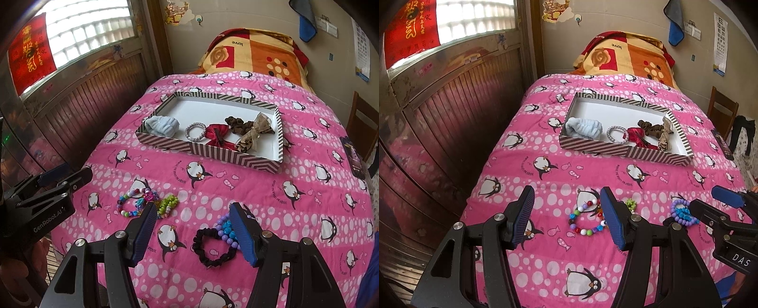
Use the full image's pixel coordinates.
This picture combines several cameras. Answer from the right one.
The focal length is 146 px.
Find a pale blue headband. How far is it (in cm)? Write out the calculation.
Pixel: (584, 127)
Endpoints: (564, 126), (602, 131)
Size in the image = sqrt((602 - 564)**2 + (131 - 126)**2) = 38 px
Physical size ~ 8.6 cm
Distance = focal length * physical size / size in the image = 146 * 8.6 / 38 = 33.0 cm
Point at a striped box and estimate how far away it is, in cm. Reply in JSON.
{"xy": [593, 147], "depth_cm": 29.9}
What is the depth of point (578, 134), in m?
0.324
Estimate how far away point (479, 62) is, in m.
0.328
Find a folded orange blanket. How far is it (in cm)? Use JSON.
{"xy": [625, 57], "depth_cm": 57.3}
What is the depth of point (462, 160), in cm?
34.5
